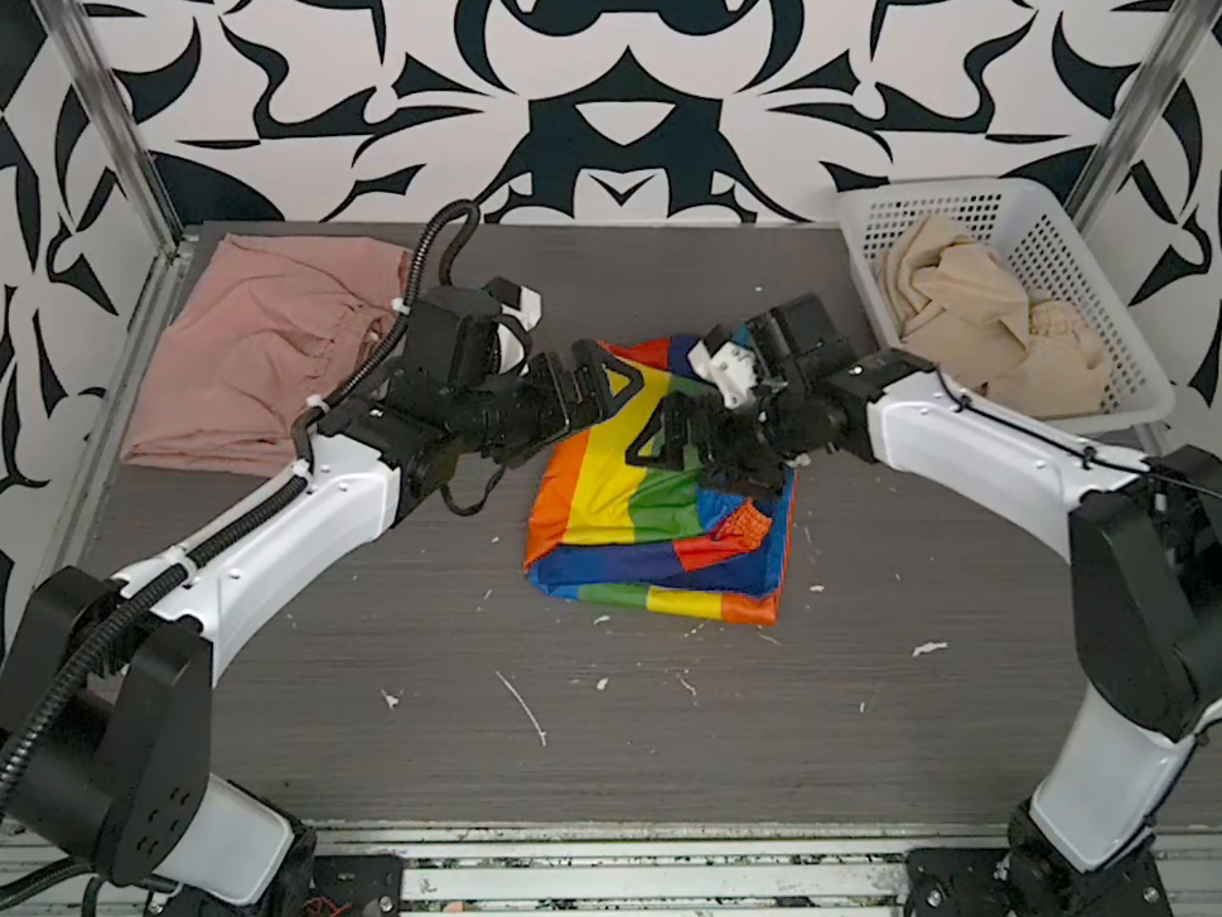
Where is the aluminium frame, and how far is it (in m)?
(803, 908), 0.765 m
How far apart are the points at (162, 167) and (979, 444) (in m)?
1.03
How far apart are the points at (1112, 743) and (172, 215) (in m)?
1.17
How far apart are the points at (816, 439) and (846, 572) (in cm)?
28.1
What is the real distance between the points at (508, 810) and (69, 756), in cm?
45.5
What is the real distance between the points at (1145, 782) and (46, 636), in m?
0.61
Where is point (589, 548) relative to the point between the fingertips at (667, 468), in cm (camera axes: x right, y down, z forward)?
-7.4, 7.7, 0.6
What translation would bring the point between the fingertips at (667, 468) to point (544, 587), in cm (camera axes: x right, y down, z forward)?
-11.8, 11.7, 1.8
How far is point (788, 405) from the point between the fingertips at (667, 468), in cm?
16.8
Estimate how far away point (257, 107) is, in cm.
114.7
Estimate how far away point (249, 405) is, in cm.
101.9
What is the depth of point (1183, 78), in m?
1.08
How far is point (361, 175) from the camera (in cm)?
123.2
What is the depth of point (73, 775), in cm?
43.8
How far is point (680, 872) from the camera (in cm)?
77.9
